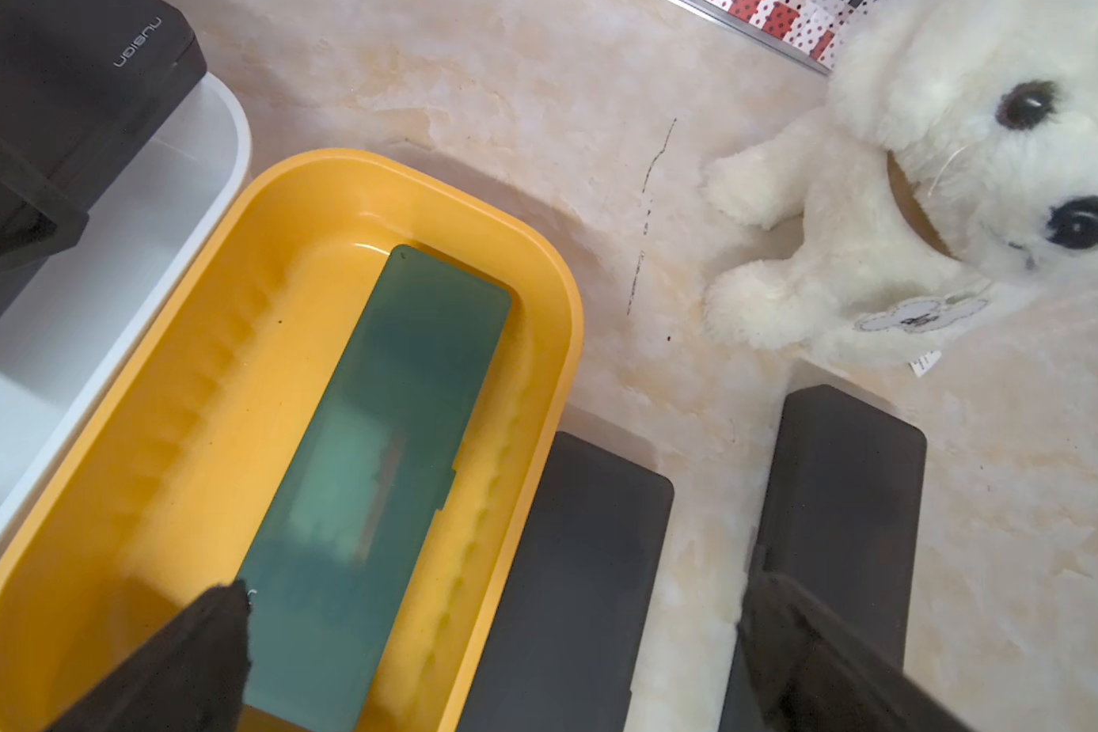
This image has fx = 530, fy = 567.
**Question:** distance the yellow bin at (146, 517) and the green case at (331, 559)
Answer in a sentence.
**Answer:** Going straight from the yellow bin at (146, 517) to the green case at (331, 559) covers 3.5 inches.

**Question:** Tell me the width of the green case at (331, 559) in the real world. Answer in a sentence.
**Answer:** The green case at (331, 559) has a width of 2.7 inches.

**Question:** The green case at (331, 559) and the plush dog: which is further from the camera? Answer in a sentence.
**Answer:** From the camera's viewpoint, the farther of the green case at (331, 559) and the plush dog is the green case.

